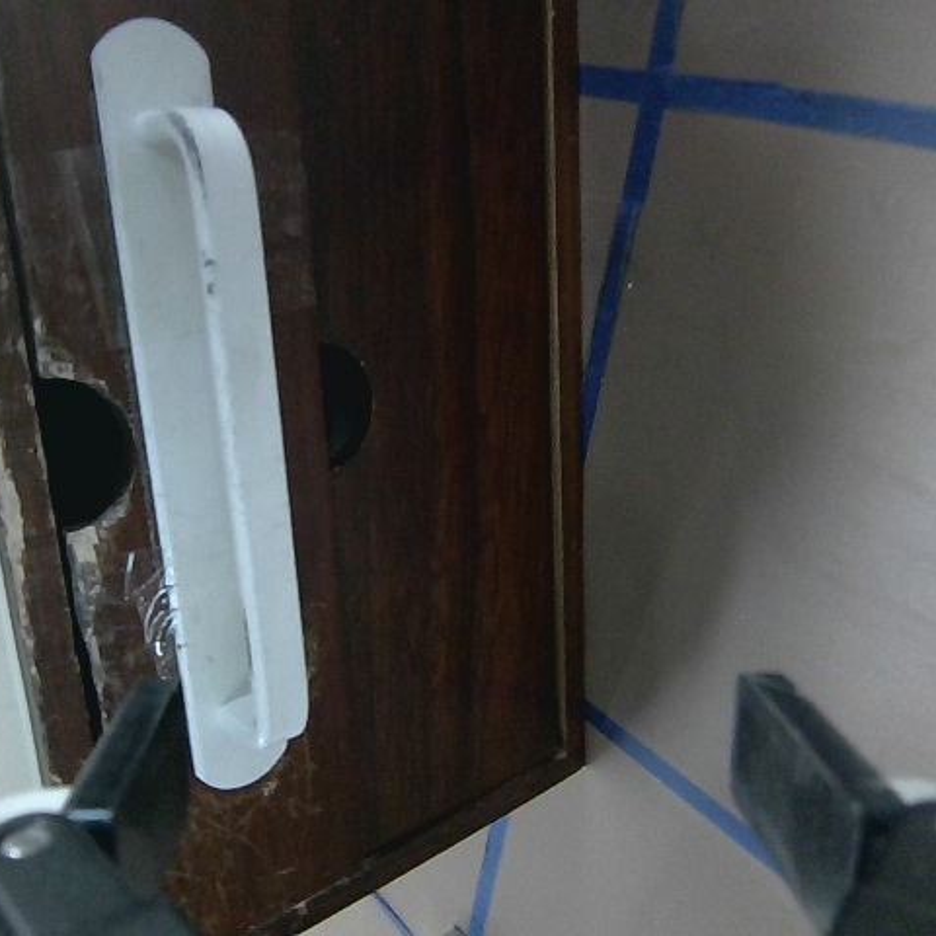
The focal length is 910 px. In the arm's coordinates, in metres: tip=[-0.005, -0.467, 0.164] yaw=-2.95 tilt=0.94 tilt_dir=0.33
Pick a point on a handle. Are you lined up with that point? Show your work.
Handle: pixel (174, 151)
Going straight down, the gripper lands at: (926, 490)
Offset right in the picture ≈ -0.105 m
Offset up in the picture ≈ 0.091 m
Picture right, in the arm's axes = (cos(yaw), sin(yaw)) = (cos(-2.95), sin(-2.95)) = (-0.982, -0.190)
Picture up, in the arm's axes = (-sin(yaw), cos(yaw)) = (0.190, -0.982)
Move = offset right × picture right + offset up × picture up = -0.105 × (-0.982, -0.190) + 0.091 × (0.190, -0.982) = (0.120, -0.069) m
New position = tip + move = (-0.005, -0.467) + (0.120, -0.069) = (0.115, -0.536) m
Length of the move = √(0.120² + (-0.069)²) = 0.138 m
Lined up (within 0.02 m)? 0.138 ≥ 0.02, so no
